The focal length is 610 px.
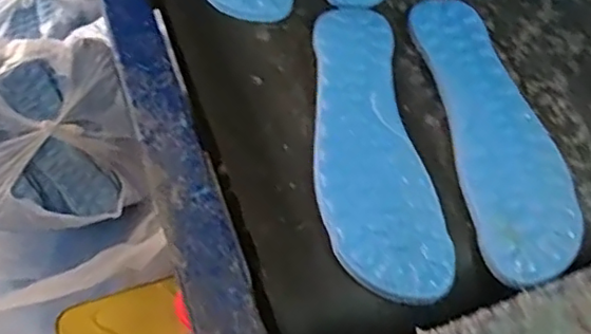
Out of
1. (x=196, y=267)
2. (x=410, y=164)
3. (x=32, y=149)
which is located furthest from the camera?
(x=32, y=149)

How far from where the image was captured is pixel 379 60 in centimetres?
49.4

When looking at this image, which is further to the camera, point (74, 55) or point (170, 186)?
point (74, 55)

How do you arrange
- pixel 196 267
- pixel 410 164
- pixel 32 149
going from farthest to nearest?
pixel 32 149 > pixel 410 164 > pixel 196 267

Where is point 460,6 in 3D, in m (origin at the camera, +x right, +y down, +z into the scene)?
(0.148, -0.144, 0.538)

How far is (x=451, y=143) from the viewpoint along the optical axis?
471 millimetres

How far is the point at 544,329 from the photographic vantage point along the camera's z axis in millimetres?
397

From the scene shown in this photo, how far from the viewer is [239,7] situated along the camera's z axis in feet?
1.732

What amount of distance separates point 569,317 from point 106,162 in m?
0.655

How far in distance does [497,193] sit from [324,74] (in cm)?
16.0

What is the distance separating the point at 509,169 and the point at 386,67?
12.4 cm

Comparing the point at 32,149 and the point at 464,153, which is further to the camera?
the point at 32,149

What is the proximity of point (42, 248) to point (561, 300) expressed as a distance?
674mm

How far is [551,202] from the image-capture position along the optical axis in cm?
44.2

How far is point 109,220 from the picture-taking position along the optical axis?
890mm

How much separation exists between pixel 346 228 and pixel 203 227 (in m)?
0.098

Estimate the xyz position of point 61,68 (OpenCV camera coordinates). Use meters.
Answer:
(-0.329, -0.140, 0.854)

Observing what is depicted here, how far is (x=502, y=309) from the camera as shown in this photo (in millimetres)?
406

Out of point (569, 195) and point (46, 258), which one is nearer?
point (569, 195)

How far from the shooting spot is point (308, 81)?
1.603 feet

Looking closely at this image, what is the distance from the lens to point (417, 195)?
43.8cm

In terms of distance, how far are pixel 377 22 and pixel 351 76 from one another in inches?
2.59

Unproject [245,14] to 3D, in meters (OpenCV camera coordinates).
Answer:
(-0.044, -0.134, 0.526)
